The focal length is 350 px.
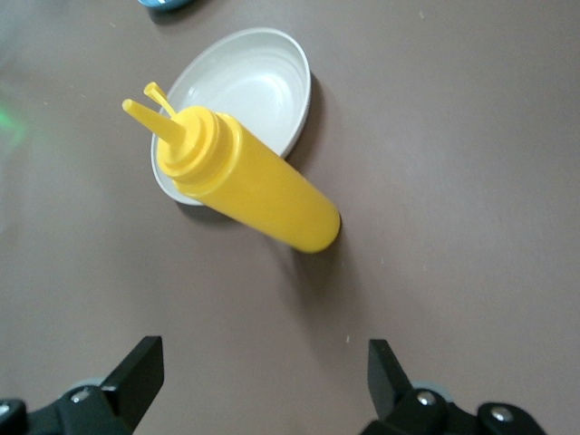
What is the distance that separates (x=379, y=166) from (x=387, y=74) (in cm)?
8.8

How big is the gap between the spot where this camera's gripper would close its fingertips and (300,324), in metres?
0.108

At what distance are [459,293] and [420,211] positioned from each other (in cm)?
6.2

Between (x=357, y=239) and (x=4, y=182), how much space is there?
65.5 cm

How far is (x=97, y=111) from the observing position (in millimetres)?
532

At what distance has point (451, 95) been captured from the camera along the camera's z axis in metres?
0.270

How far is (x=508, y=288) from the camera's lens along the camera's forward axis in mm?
212

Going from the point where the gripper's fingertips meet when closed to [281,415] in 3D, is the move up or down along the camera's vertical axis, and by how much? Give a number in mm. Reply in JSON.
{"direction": "down", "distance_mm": 83}

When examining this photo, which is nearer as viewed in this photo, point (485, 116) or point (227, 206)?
point (227, 206)

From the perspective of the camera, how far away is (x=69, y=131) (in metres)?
0.555

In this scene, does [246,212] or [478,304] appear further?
[478,304]

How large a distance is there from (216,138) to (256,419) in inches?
8.37

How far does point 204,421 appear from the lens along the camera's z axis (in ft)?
0.924

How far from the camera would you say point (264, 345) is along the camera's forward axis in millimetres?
277

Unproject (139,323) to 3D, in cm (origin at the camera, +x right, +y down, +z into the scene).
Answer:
(-15.4, 10.5, 35.1)

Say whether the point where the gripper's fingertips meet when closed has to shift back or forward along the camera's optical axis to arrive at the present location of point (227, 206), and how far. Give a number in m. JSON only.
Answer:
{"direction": "forward", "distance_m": 0.022}

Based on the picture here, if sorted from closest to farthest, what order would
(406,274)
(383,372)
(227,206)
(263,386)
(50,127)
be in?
(383,372)
(227,206)
(406,274)
(263,386)
(50,127)

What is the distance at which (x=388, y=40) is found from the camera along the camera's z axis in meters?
0.315

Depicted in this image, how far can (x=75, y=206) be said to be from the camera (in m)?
0.477

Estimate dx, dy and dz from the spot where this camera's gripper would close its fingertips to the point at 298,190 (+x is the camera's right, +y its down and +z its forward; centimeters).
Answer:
(1.5, -7.7, 5.3)

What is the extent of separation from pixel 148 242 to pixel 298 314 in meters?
0.203

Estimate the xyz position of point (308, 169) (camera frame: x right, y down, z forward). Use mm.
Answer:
(14, -44, 311)

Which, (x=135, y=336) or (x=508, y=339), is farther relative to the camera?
(x=135, y=336)

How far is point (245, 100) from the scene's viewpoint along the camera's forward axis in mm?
372

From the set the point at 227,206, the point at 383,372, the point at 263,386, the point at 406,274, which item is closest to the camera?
the point at 383,372

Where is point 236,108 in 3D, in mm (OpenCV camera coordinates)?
(-59, -118, 374)

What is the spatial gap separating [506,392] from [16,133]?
82.8 cm
